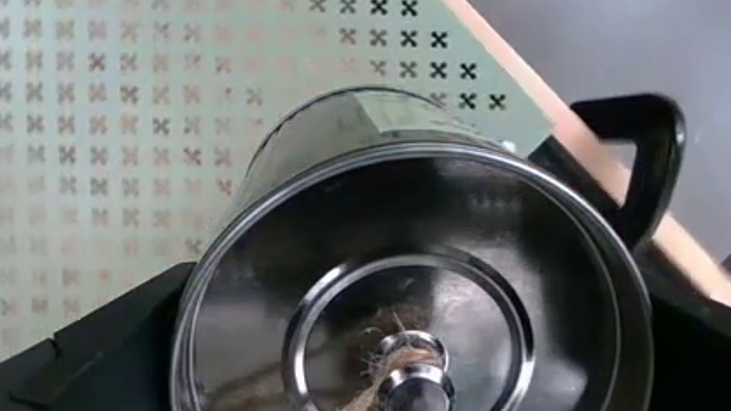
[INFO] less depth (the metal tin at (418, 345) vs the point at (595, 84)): The metal tin at (418, 345).
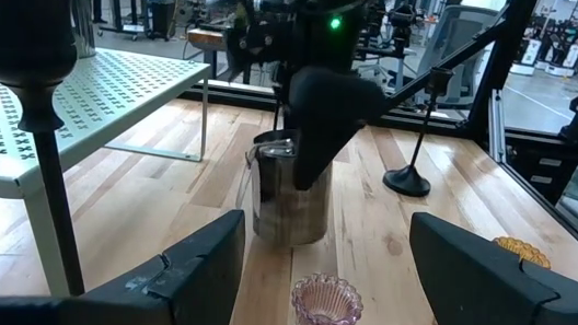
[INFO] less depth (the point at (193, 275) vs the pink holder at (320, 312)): The point at (193, 275).
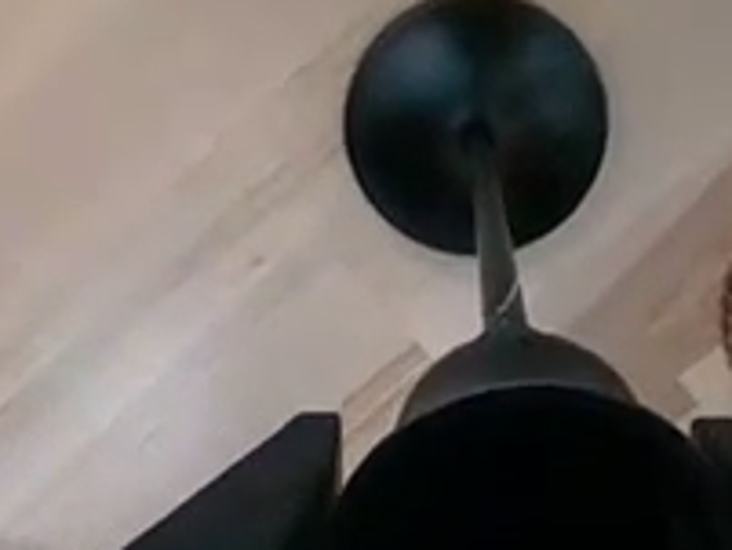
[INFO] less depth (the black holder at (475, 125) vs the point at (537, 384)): The point at (537, 384).
